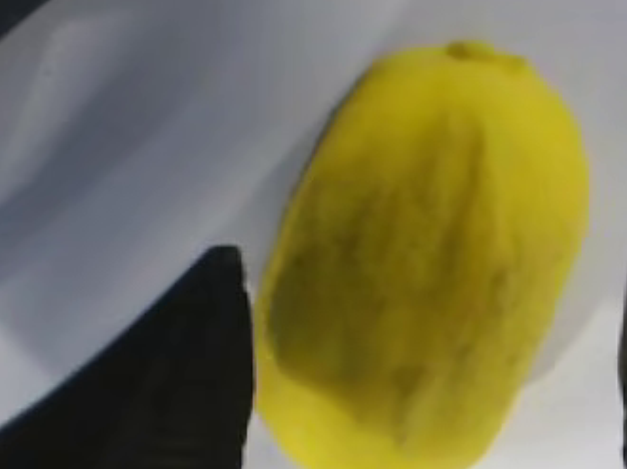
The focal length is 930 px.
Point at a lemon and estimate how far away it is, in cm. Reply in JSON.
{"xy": [428, 259], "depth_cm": 11.9}
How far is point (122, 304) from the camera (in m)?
0.178
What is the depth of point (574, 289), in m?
0.157
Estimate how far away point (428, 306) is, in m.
0.119
